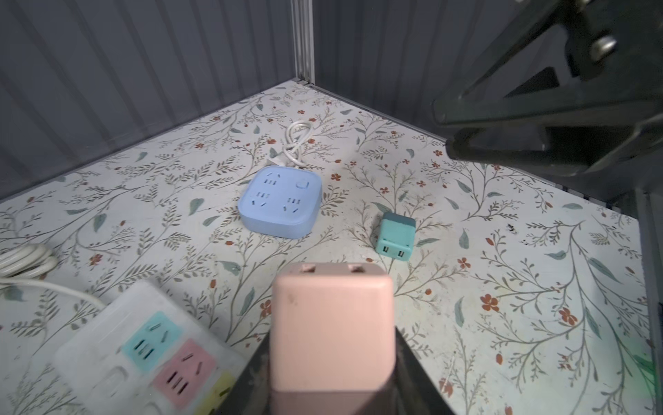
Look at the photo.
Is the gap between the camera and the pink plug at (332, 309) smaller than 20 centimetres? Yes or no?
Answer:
Yes
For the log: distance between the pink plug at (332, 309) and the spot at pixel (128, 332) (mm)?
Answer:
224 millimetres
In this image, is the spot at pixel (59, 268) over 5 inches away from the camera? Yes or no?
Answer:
Yes
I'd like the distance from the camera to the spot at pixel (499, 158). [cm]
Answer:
16 centimetres
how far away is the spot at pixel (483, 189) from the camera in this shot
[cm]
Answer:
36 centimetres
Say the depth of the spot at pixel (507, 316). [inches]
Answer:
9 inches
